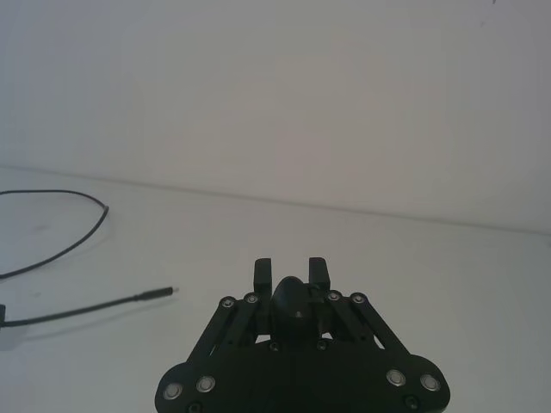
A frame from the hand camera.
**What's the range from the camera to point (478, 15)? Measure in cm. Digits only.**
43.4

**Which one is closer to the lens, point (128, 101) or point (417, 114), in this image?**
point (417, 114)

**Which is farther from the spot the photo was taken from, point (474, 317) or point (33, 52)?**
point (33, 52)

